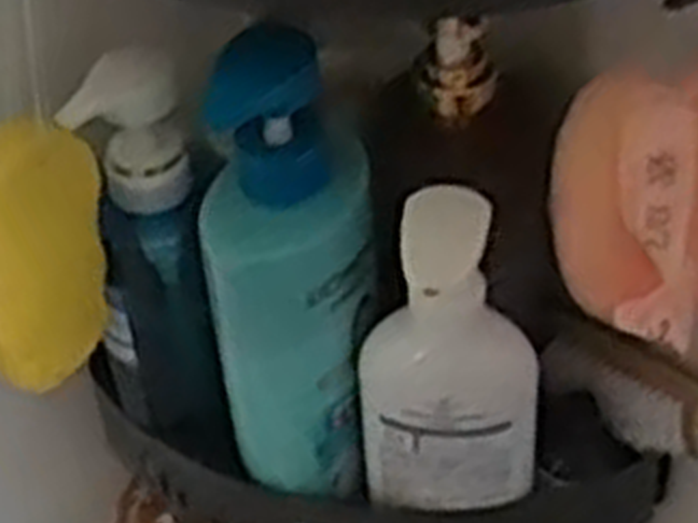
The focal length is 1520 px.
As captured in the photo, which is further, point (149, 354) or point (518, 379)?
point (149, 354)

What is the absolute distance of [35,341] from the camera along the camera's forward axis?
615mm

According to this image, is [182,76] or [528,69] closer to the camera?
[182,76]

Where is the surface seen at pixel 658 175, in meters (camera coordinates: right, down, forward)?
(0.107, -0.030, 0.533)

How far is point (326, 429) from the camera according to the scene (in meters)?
0.670

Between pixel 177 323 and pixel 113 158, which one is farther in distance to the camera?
pixel 177 323

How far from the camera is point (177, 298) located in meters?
0.677

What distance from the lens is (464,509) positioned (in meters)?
0.679

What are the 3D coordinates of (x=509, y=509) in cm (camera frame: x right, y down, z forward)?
(7.1, 11.1, 69.0)

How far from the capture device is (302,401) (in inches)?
25.85

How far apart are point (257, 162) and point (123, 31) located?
11.3 cm

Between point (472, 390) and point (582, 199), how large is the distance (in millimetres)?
100

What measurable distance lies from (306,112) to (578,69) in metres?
0.146

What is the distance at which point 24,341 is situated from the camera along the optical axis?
2.010ft

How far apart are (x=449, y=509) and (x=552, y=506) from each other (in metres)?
0.051

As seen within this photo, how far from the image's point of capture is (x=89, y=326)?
63.2cm

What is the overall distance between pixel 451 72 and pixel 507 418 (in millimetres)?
144

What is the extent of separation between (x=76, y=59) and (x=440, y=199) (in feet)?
0.620

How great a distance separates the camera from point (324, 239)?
0.612 m

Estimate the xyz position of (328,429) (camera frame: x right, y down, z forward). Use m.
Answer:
(-0.009, 0.073, 0.671)

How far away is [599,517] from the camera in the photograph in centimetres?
71.6
